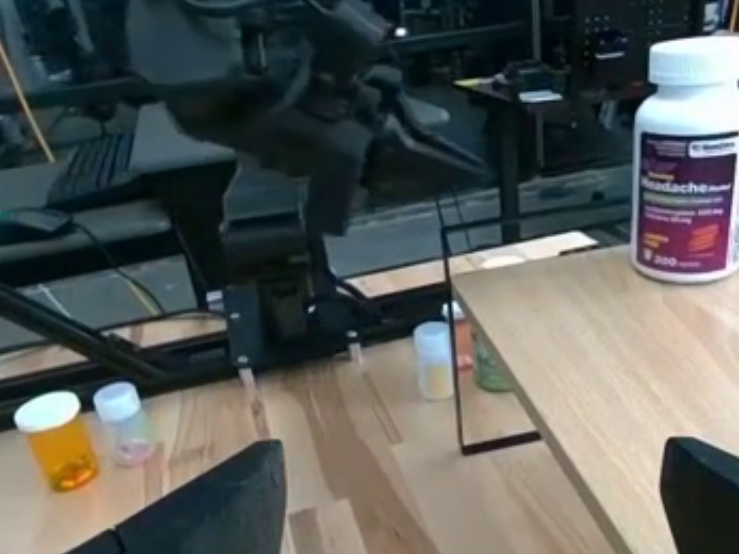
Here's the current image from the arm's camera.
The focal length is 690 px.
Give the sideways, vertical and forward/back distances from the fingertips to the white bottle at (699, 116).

right: 13.5 cm; up: 4.5 cm; forward: 28.4 cm

